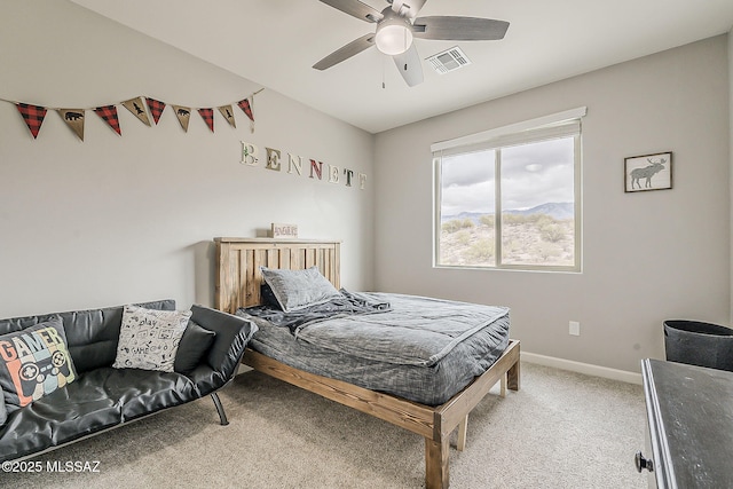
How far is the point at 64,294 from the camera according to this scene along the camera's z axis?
208cm

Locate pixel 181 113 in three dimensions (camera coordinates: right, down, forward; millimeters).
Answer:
(-1453, -1025, 2615)

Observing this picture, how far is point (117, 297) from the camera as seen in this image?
7.56 feet

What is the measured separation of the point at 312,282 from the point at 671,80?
3322mm

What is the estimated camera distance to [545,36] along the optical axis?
242cm

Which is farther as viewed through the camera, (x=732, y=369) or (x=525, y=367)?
(x=525, y=367)

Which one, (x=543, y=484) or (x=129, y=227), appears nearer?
(x=543, y=484)

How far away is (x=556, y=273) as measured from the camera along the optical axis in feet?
10.3

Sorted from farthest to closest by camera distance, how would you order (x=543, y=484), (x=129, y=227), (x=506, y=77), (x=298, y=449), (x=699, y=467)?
1. (x=506, y=77)
2. (x=129, y=227)
3. (x=298, y=449)
4. (x=543, y=484)
5. (x=699, y=467)

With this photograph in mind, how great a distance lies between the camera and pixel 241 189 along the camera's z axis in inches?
120

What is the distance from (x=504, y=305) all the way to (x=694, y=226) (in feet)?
5.24

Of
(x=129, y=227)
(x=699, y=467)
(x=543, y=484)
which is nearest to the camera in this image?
(x=699, y=467)

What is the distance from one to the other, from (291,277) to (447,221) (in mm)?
2008

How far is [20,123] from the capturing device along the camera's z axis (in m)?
1.94

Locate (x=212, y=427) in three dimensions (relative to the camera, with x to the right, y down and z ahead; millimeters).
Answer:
(-949, 1129, 2051)

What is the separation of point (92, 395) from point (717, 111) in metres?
4.39

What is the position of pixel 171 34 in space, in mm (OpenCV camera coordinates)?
(-1425, -1529, 2430)

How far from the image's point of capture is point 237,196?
301 cm

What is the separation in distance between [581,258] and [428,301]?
1.45m

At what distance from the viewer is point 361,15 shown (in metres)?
1.81

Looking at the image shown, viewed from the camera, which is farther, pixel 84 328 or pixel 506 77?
pixel 506 77

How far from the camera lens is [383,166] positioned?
4.44 m

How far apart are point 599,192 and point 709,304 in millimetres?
1119
